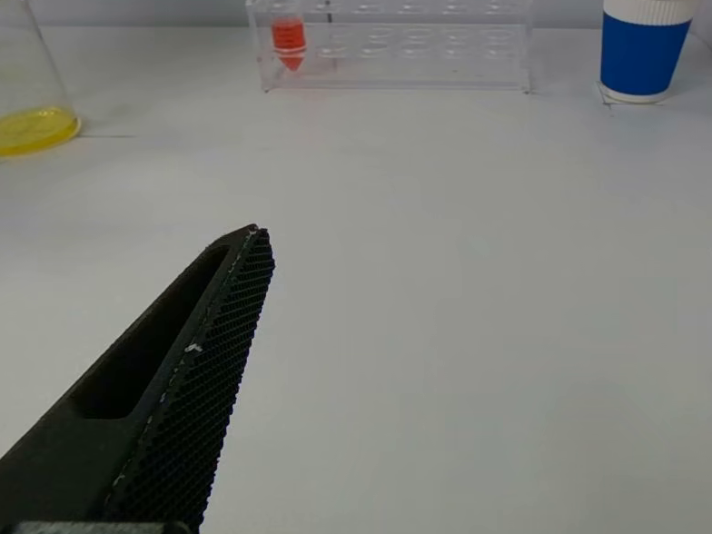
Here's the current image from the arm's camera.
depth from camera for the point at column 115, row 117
From the lens, the point at column 115, row 117 is about 51.6cm away.
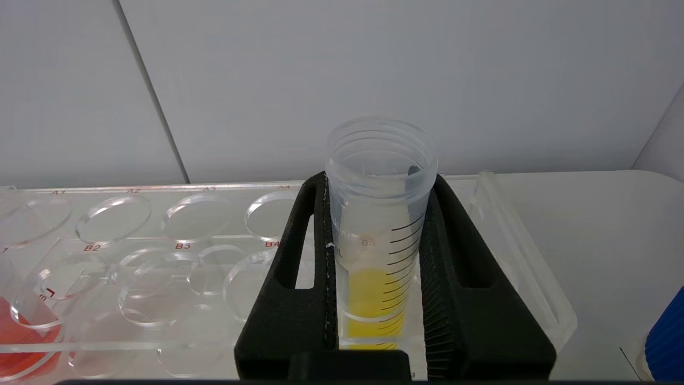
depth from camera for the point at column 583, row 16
From the lens, the point at column 583, row 16 is about 22.9cm away.
